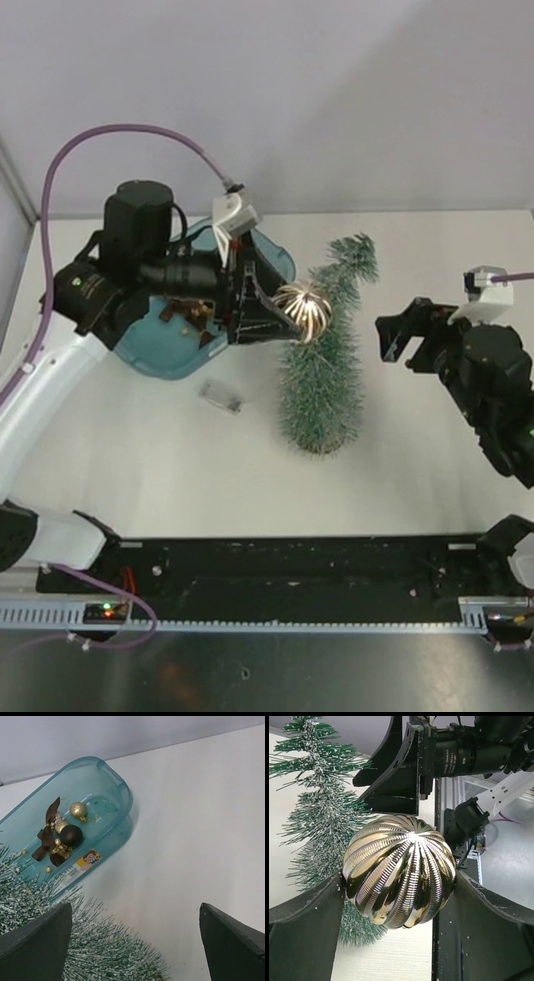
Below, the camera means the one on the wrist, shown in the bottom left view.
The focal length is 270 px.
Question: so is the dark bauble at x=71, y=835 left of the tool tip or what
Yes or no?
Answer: yes

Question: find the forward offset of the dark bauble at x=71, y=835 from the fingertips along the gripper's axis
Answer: 33.3 cm

